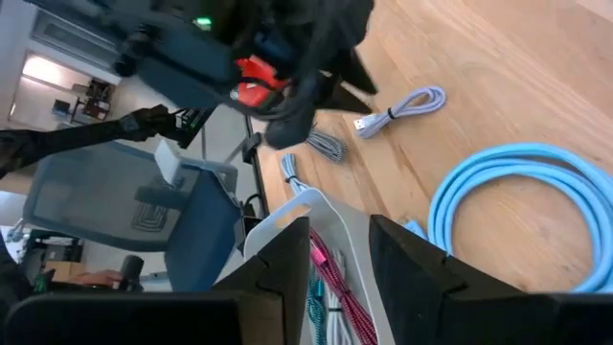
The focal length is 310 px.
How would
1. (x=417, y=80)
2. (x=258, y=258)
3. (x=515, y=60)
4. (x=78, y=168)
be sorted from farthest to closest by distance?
(x=78, y=168) → (x=417, y=80) → (x=515, y=60) → (x=258, y=258)

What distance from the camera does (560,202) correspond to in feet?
0.746

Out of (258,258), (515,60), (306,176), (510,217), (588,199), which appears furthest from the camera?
(306,176)

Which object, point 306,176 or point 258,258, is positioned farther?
point 306,176

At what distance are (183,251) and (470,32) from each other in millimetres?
1349

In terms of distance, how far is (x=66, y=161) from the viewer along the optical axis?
3.903 ft

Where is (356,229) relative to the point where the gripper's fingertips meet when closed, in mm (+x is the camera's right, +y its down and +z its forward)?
(39, 36, 203)

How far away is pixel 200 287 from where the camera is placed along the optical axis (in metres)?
1.228

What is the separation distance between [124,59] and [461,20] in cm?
32.6

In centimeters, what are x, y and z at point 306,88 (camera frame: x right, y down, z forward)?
(-0.1, -7.1, 25.5)

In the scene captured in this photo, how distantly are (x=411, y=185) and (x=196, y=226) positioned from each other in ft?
3.909

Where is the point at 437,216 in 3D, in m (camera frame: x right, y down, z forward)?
(0.116, 0.037, 0.279)

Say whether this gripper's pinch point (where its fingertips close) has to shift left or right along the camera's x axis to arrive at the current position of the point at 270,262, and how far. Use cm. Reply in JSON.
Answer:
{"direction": "left", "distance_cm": 1.9}

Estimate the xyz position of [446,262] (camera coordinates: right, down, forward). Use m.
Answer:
(0.032, 0.020, 0.070)

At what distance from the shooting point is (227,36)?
0.646 feet

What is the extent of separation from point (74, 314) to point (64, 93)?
6.096 metres

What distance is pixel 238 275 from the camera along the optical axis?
65 mm

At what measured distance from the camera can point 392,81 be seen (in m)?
0.379

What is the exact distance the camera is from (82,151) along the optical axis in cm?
120.6

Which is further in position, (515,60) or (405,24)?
(405,24)

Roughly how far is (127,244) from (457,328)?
1.603 m

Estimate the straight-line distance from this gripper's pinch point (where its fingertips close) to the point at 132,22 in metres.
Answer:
0.163

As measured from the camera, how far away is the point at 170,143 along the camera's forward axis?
3.825 feet

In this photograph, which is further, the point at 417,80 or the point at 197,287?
the point at 197,287

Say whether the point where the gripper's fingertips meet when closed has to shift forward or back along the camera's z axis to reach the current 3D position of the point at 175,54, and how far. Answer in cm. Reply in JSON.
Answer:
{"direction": "forward", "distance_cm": 7.6}

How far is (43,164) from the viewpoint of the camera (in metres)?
1.158
